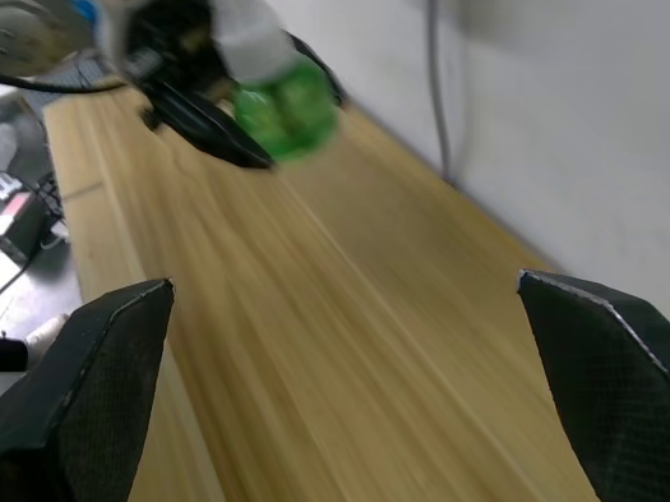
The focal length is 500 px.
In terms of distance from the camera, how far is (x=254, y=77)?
0.20 m

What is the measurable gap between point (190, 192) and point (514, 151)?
0.907 feet

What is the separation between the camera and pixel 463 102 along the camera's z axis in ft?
1.12

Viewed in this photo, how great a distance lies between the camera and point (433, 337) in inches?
12.13

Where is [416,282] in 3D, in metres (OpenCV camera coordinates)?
(0.054, 0.021, 0.337)

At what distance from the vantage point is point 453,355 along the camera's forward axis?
0.30m

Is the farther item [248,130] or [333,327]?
[333,327]

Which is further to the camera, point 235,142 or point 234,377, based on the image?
point 234,377

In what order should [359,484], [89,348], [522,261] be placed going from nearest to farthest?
[89,348] → [359,484] → [522,261]

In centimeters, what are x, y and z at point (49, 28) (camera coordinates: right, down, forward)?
(-15.9, -12.4, 26.2)

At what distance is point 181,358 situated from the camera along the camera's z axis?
1.097 feet

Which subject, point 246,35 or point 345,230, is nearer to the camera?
point 246,35

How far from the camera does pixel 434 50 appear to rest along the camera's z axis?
33.7cm

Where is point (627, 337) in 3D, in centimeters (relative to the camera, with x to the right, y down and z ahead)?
(4.1, 1.2, 7.3)

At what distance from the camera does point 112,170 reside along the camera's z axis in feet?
1.65

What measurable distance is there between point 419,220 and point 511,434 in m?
0.16

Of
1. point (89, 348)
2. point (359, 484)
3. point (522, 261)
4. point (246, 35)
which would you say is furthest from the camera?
point (522, 261)

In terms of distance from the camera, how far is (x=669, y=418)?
6.5cm

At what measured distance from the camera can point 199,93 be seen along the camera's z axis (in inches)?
9.82

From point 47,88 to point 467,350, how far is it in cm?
29.9

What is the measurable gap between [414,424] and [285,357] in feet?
0.30

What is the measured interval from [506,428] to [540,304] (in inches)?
7.60

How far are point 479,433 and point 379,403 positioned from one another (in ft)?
0.18
